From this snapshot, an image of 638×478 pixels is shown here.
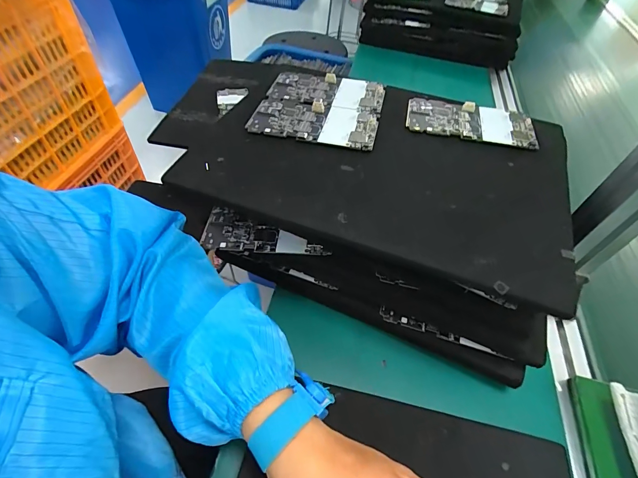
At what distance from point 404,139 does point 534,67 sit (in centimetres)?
163.1

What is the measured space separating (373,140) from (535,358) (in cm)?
24.6

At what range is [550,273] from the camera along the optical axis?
243 mm

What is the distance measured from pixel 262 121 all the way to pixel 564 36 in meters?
1.663

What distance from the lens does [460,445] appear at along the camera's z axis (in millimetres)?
273

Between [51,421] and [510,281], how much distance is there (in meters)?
0.288

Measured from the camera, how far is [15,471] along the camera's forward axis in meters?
0.158

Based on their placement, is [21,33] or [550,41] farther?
[550,41]

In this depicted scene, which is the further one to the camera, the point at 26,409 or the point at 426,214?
the point at 426,214

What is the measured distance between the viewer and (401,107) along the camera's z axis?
1.248 feet

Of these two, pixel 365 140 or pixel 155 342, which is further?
pixel 365 140

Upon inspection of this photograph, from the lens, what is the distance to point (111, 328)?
25.8 centimetres

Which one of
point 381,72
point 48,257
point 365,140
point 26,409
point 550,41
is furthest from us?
point 550,41

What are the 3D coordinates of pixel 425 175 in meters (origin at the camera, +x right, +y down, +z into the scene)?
(0.100, -0.060, 0.320)

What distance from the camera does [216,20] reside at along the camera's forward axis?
1315 mm

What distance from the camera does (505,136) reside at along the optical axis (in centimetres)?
35.1

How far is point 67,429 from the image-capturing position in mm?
178

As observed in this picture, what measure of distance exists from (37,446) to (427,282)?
274 mm

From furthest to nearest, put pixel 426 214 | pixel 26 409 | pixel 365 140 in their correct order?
1. pixel 365 140
2. pixel 426 214
3. pixel 26 409

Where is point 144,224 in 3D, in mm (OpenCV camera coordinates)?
(-145, -12, 283)

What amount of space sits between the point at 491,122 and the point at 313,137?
196 millimetres

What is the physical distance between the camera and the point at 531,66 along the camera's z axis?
5.050 ft

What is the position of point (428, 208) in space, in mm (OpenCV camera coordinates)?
(95, -27, 296)
